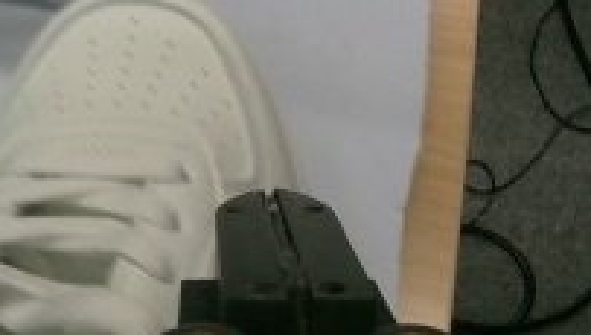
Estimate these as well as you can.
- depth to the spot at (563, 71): 1.06 m
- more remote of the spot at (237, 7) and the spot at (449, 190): the spot at (237, 7)
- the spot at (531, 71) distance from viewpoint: 1.06 m
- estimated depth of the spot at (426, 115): 0.25 m
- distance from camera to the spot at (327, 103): 0.25 m
